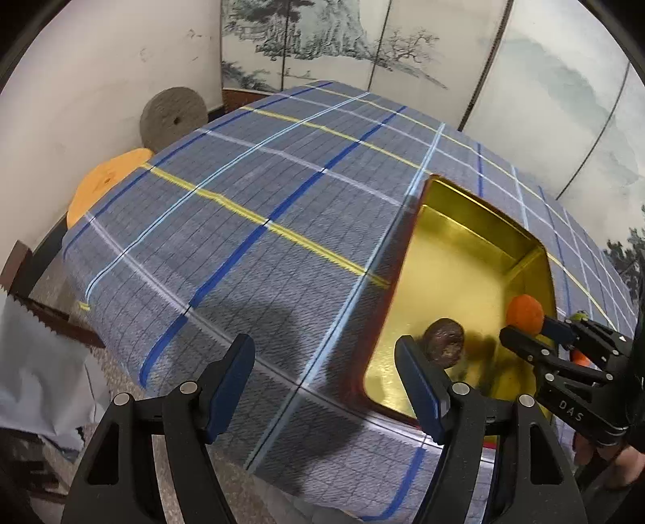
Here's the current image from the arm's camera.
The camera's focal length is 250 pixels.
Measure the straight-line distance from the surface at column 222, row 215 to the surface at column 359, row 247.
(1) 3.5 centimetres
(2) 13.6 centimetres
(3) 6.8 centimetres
(2) 13.6 centimetres

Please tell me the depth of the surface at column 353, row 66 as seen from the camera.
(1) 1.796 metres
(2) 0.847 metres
(2) 0.847 metres

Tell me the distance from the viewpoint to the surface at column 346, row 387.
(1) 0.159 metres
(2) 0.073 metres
(1) 0.159 metres

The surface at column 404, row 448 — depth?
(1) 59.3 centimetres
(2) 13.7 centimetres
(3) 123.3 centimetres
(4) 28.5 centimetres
(2) 13.7 centimetres

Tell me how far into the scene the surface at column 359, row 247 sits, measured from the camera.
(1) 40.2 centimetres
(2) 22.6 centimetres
(2) 22.6 centimetres

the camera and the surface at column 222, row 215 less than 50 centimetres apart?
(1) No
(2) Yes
(2) Yes

